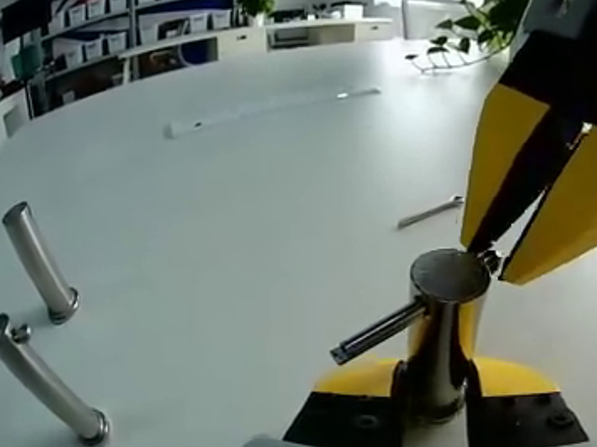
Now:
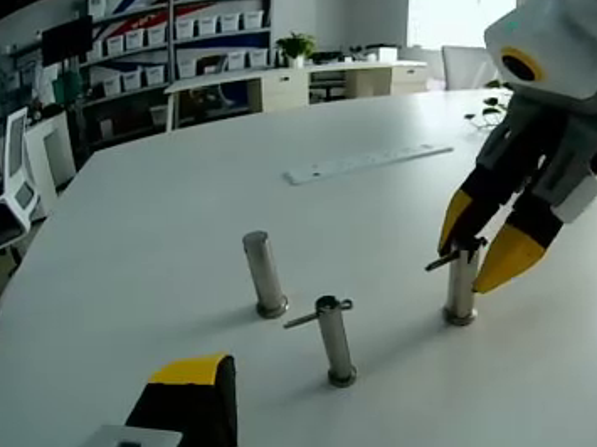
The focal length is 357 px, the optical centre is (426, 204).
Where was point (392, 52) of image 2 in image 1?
[358, 10]
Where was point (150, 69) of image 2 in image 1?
[112, 37]
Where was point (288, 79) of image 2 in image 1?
[245, 38]
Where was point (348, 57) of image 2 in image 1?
[311, 15]
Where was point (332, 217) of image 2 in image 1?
[185, 177]
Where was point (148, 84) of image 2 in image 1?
[110, 52]
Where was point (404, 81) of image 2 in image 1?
[367, 37]
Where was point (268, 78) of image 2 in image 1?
[224, 37]
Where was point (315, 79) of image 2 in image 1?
[278, 39]
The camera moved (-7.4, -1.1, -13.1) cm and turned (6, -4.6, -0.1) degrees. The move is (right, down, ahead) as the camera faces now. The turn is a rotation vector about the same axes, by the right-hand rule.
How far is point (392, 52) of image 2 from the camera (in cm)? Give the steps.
Same point in image 1: (358, 10)
Lens distortion: too large to triangulate
Depth: about 380.6 cm
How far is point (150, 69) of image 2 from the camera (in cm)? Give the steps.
Same point in image 1: (112, 37)
Lens distortion: too large to triangulate
Depth: about 356.5 cm
